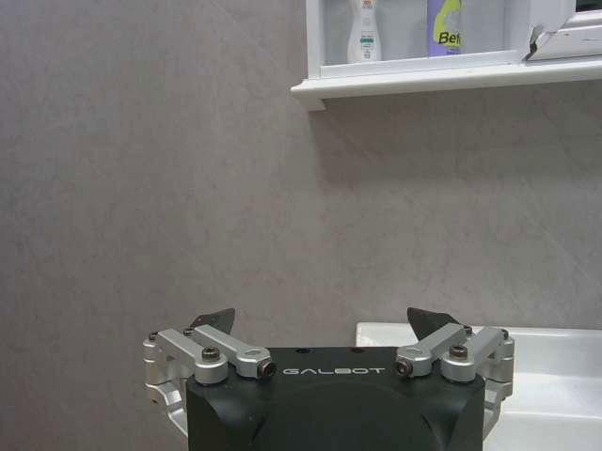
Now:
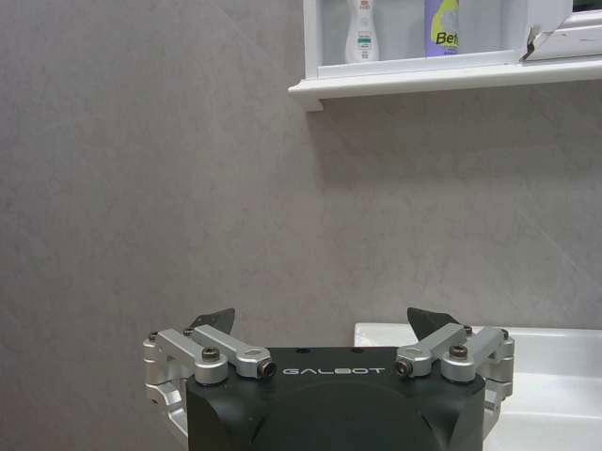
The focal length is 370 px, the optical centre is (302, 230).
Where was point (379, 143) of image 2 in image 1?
[381, 143]
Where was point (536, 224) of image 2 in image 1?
[538, 224]
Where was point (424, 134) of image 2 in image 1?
[426, 134]
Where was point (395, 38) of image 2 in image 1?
[397, 38]
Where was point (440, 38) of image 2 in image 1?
[443, 38]
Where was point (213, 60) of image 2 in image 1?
[216, 60]
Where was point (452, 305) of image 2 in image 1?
[453, 305]
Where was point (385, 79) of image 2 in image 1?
[387, 78]
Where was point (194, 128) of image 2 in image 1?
[196, 127]
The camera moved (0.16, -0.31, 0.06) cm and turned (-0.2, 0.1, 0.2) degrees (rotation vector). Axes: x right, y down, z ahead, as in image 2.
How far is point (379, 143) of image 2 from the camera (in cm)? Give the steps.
In image 1: (381, 143)
Lens distortion: small
Without the rotation = (381, 143) rotated by (0.2, -0.1, -0.2) degrees = (380, 141)
Parallax in y = 141 − 143 = -2 px, too small to triangulate
Depth ≈ 59.7 cm
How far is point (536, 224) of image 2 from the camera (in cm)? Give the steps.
In image 1: (538, 224)
Lens distortion: small
Without the rotation = (538, 224) rotated by (0.2, -0.1, -0.2) degrees = (537, 222)
Parallax in y = 222 − 224 = -2 px, too small to triangulate
Depth ≈ 57.1 cm
